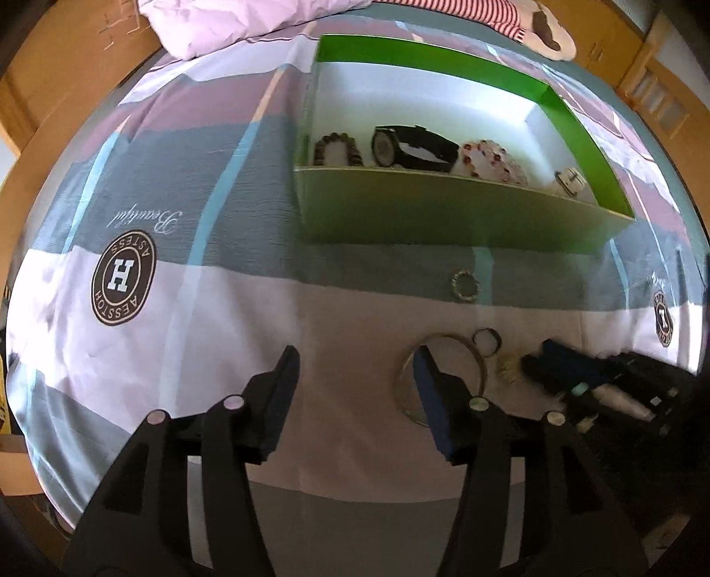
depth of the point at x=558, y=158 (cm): 22.1
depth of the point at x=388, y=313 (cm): 16.3
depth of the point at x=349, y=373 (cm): 14.9
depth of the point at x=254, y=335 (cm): 15.2
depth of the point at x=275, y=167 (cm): 19.6
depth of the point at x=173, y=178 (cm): 19.1
